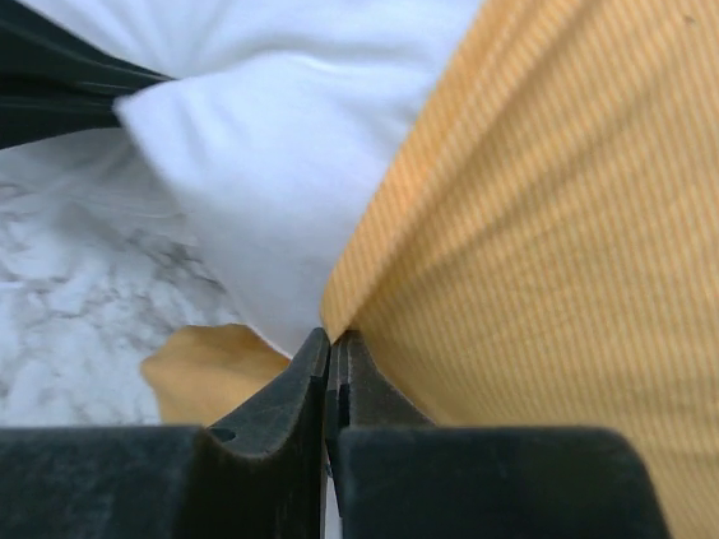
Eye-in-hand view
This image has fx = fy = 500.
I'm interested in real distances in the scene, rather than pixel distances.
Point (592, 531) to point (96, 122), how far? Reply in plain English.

The real-world distance between point (592, 531) and point (96, 122) is approximately 20 cm.

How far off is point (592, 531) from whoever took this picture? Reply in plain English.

The distance from the camera to point (592, 531) is 3 cm.

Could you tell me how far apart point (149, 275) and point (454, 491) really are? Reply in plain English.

From point (149, 275) to point (454, 491) it is 41 cm.

